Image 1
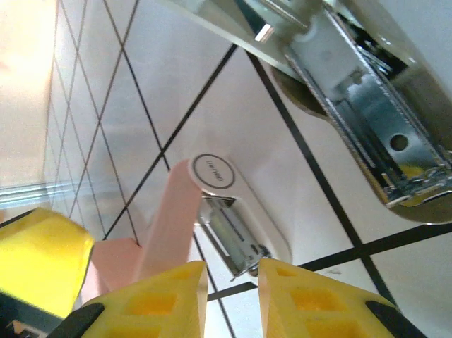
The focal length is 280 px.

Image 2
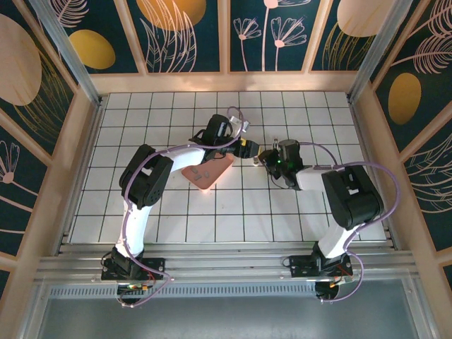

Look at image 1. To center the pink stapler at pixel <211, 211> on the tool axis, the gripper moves 0.8 cm left and 0.3 cm up.
